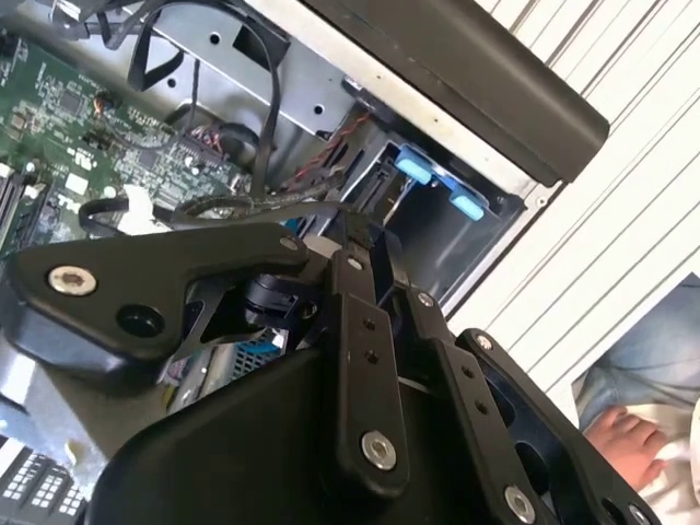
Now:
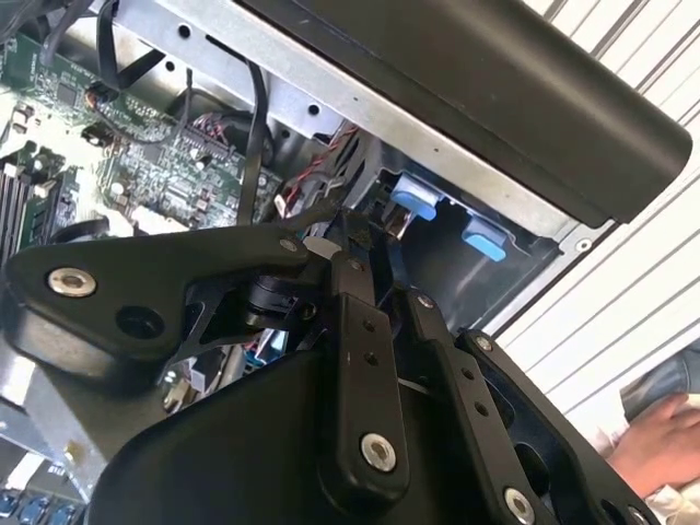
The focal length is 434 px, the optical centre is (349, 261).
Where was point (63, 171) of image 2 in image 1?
[54, 175]
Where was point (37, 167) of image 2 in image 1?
[29, 170]
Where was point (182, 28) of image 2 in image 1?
[213, 37]
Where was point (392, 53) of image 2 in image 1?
[407, 43]
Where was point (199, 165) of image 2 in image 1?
[194, 171]
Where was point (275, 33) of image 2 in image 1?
[323, 23]
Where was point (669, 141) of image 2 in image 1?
[591, 120]
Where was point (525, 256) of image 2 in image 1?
[497, 220]
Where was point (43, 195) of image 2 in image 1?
[33, 196]
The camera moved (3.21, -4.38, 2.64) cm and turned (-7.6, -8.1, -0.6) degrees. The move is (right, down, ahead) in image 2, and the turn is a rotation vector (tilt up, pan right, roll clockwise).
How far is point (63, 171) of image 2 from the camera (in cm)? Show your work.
Match in image 1: (54, 175)
Lens distortion: small
Corrected for the turn = (54, 175) rotated by (7.6, 8.1, 0.6) degrees = (129, 120)
Disparity in x = 129 - 63 = 66 px
Pixels from centre = 129 - 349 = -220 px
Depth = (focal length · move right - pixels from centre · move ahead) / disparity = (434 · 3.21 - (-220) · 2.64) / 66 = (1393.14 - (-580.8)) / 66 = 1973.94 / 66 = 29.9 cm
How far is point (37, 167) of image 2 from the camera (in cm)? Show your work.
Match in image 1: (29, 170)
Lens distortion: small
Corrected for the turn = (29, 170) rotated by (7.6, 8.1, 0.6) degrees = (107, 116)
Disparity in x = 107 - 37 = 70 px
Pixels from centre = 107 - 349 = -242 px
Depth = (focal length · move right - pixels from centre · move ahead) / disparity = (434 · 3.21 - (-242) · 2.64) / 70 = (1393.14 - (-638.88)) / 70 = 2032.02 / 70 = 29.0 cm
